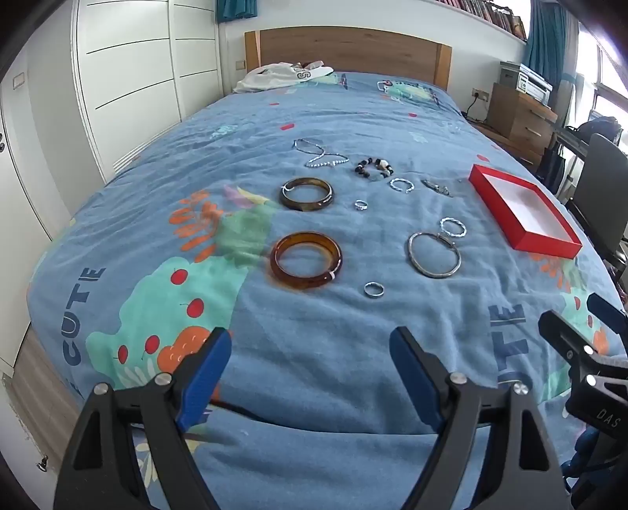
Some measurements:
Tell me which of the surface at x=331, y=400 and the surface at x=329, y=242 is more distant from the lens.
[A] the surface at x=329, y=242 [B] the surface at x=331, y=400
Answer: A
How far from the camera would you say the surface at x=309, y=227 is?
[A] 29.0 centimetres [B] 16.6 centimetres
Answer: A
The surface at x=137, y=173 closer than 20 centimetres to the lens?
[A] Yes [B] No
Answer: B
